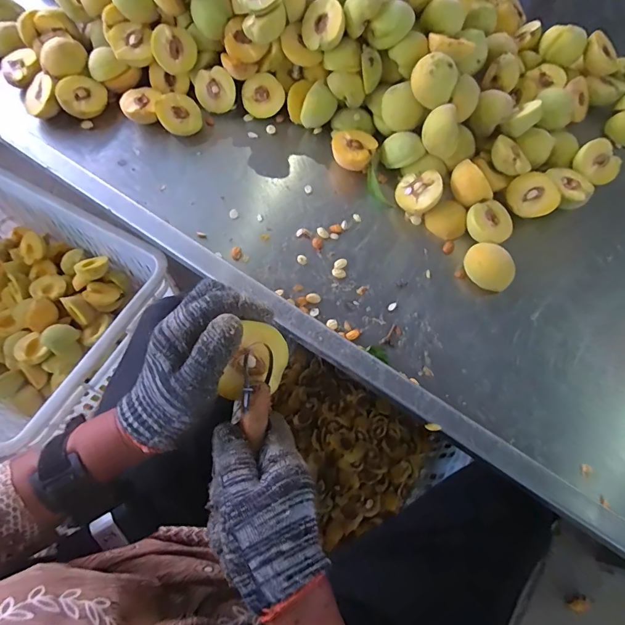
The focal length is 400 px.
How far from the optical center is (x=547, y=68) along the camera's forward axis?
2.062 ft

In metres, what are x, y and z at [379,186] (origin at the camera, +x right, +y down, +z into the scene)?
(0.094, -0.178, 0.570)

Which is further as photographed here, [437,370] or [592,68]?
[592,68]

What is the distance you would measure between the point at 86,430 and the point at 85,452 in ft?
0.05

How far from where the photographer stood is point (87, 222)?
72.2 centimetres

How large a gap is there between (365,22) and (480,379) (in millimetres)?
481

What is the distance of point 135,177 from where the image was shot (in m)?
0.57

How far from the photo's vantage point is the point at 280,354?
1.006 ft

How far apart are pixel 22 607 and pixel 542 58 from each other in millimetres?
863

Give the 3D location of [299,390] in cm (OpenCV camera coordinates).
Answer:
(-2.6, 15.1, 78.3)

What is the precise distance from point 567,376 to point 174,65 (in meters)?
0.67

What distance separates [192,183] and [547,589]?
0.99m

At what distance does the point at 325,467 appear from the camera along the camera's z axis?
0.71 meters

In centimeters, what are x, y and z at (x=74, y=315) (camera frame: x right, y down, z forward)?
(-45.3, 0.5, 77.2)

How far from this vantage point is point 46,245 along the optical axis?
84.4cm

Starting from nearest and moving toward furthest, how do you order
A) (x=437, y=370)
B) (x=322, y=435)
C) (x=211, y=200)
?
1. (x=437, y=370)
2. (x=211, y=200)
3. (x=322, y=435)

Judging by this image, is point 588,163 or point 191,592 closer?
point 191,592

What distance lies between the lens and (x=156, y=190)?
561 mm

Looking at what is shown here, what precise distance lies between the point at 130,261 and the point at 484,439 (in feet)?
2.14

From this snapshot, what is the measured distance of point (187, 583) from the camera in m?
0.34

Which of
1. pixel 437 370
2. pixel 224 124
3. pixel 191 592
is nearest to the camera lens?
pixel 191 592

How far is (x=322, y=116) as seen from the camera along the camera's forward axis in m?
0.60
